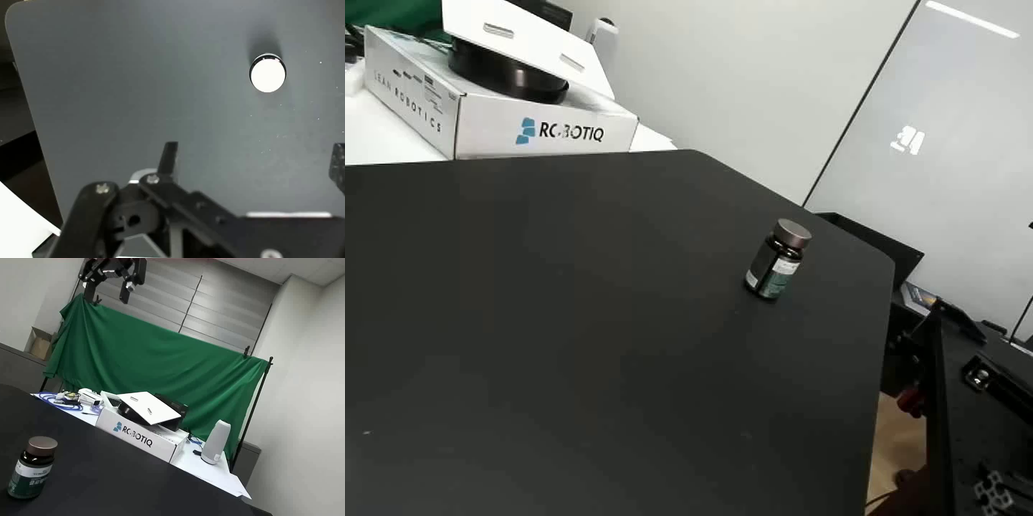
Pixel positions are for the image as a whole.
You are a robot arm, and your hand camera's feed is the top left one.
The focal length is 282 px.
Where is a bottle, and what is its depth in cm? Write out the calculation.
Location: (267, 75)
Opposite edges: (249, 72), (286, 72)
Size in pixels = 286 - 249 = 37 px
Physical size: about 6.0 cm
Depth = focal length * physical size / size in pixels = 282 * 6.0 / 37 = 45.7 cm
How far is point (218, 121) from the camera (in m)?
0.633
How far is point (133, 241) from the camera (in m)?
0.775
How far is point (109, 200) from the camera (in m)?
0.100
